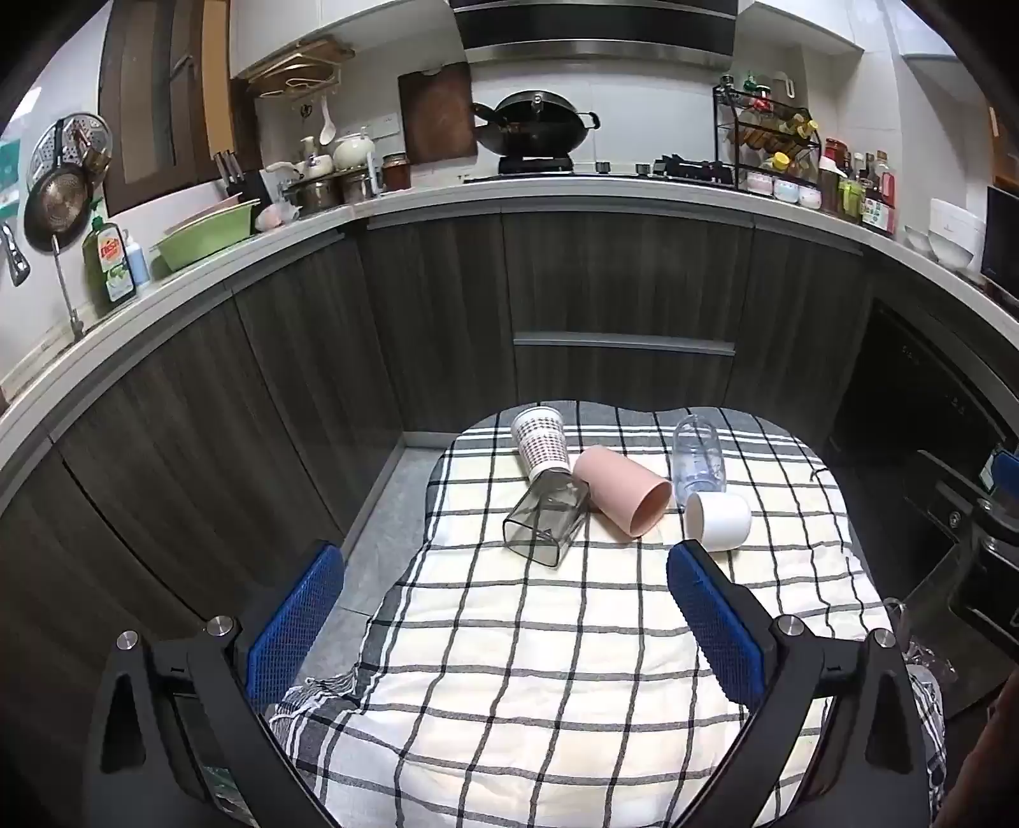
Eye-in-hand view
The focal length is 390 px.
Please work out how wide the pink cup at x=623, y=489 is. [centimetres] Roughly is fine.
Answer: around 7 cm
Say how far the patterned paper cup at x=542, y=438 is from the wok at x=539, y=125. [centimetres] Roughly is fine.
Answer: around 84 cm
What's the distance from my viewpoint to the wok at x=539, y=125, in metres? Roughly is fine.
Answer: around 0.77 m
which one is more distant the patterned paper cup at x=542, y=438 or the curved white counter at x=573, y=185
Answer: the curved white counter
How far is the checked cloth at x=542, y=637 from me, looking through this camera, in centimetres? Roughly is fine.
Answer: around 34 cm
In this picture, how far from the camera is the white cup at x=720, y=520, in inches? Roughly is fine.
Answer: around 14 in
